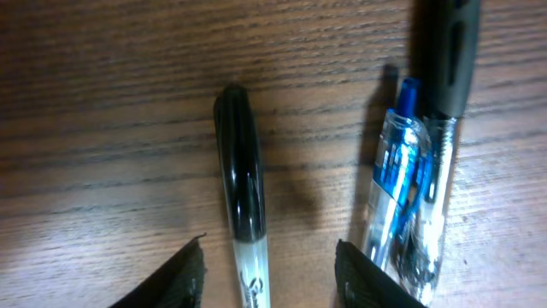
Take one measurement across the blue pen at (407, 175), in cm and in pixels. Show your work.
True span ~ 1.7 cm
Edges: (374, 169), (427, 180)
Span in the image = sqrt((427 - 374)**2 + (180 - 169)**2) = 54 px
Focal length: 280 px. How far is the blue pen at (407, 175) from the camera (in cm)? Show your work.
Distance = focal length * true span / span in the image = 280 * 1.7 / 54 = 8.8 cm
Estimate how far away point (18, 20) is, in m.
0.08
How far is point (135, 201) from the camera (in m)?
0.10
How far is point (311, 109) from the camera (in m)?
0.09
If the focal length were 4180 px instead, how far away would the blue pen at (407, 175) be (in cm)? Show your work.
Distance = focal length * true span / span in the image = 4180 * 1.7 / 54 = 131.6 cm
